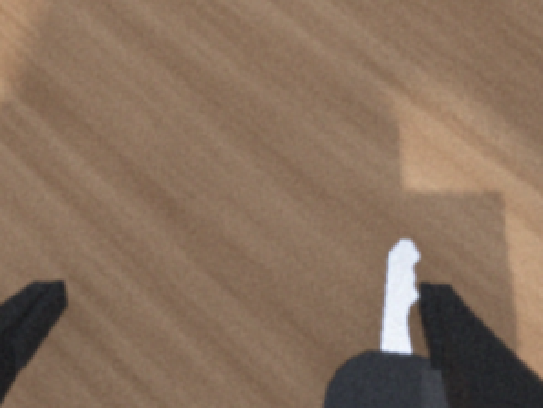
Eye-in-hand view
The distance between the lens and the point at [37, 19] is 14.3 centimeters.
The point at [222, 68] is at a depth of 13.7 centimeters.
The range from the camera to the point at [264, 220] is 13.1 centimeters.
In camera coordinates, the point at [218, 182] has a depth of 13.3 centimeters.
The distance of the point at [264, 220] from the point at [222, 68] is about 3.4 centimeters.
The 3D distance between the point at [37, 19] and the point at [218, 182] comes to 5.6 centimeters.
